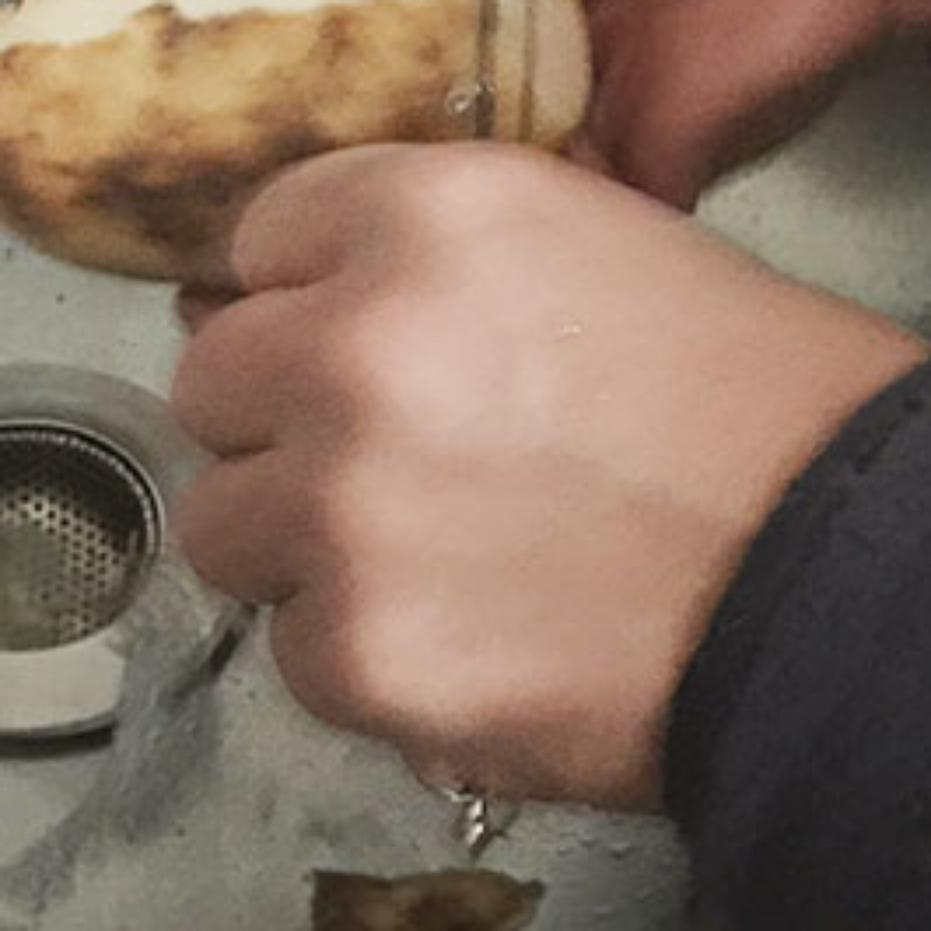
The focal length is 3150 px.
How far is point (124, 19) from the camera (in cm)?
65.8
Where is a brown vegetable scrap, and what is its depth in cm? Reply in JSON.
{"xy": [418, 915], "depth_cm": 74.3}
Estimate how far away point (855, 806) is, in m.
0.527
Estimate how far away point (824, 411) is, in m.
0.558
